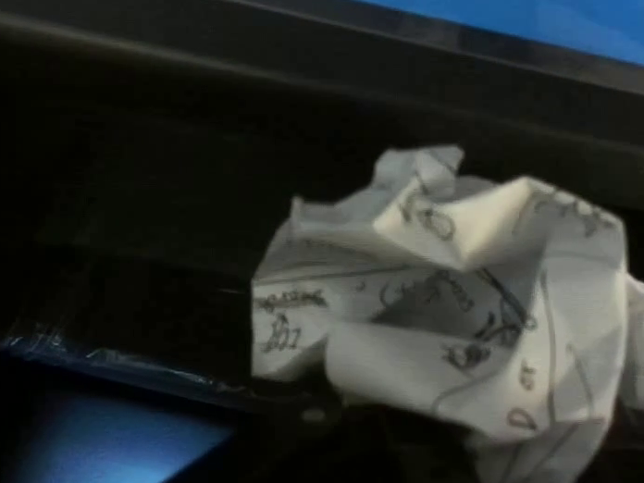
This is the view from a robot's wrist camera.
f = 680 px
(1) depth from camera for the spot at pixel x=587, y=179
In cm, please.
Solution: Roughly 14.2 cm
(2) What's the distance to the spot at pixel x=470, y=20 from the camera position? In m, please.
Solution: Roughly 0.144 m
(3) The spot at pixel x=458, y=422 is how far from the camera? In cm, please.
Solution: Roughly 11.2 cm
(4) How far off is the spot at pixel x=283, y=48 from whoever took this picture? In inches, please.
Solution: Roughly 5.4 in
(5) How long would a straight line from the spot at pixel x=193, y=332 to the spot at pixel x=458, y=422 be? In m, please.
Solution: Roughly 0.421 m
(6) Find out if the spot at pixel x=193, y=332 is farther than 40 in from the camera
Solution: Nope
